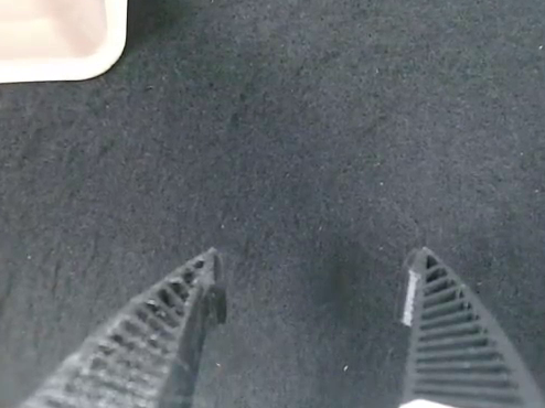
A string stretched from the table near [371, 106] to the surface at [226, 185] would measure six centimetres.
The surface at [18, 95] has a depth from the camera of nineteen centimetres.
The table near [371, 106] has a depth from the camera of eighteen centimetres.
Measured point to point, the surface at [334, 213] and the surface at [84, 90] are eleven centimetres apart.
